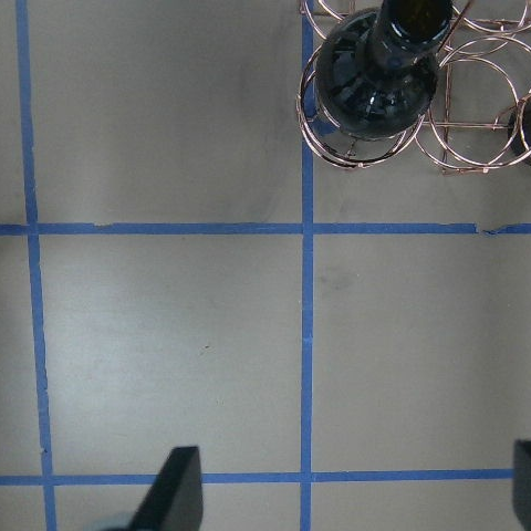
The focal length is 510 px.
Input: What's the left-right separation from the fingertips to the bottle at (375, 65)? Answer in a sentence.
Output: Measured left/right from the fingertips, the bottle at (375, 65) sits 1.7 centimeters right.
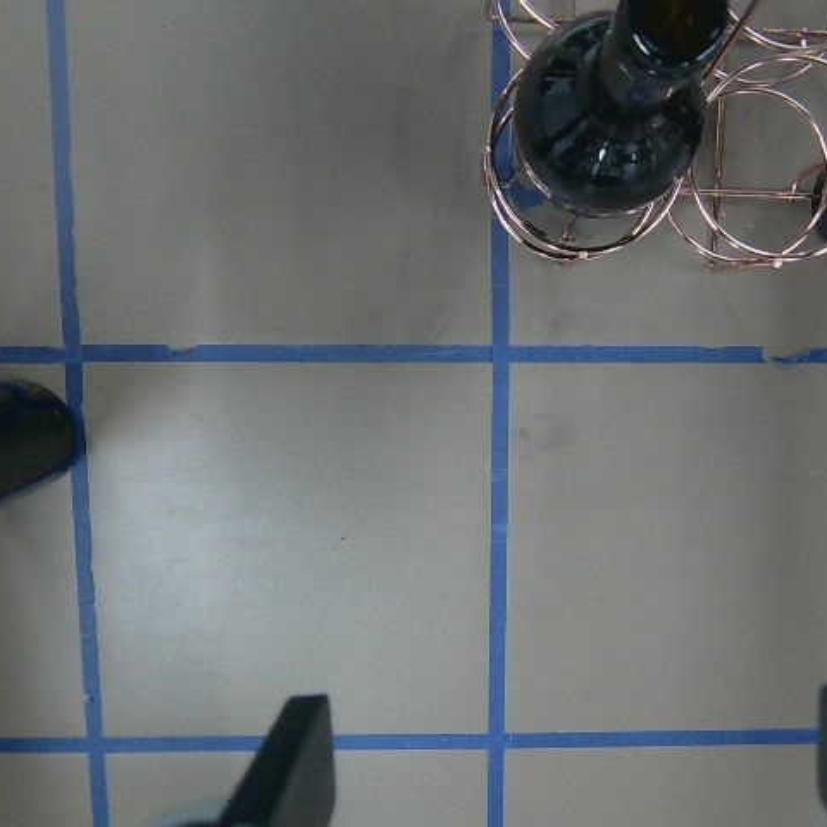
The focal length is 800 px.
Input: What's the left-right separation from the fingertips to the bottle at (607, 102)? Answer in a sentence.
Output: Measured left/right from the fingertips, the bottle at (607, 102) sits 1.8 centimeters right.
